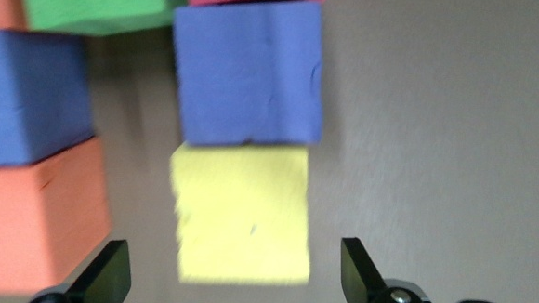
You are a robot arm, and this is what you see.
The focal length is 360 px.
> Taking horizontal pixel position as a number rising toward the right, does the sky blue block at pixel (25, 101) score lower than the yellow block at pixel (242, 194)?
1) no
2) yes
2
> Which of the sky blue block at pixel (25, 101) or the yellow block at pixel (242, 194) would a wiper moving upward from the image's bottom border reach sooner?
1) the yellow block
2) the sky blue block
1
> If the yellow block at pixel (242, 194) were nudged slightly to the left from the camera's view, would the yellow block at pixel (242, 194) and the sky blue block at pixel (25, 101) end up further apart or closer together?
1) closer together
2) further apart
1
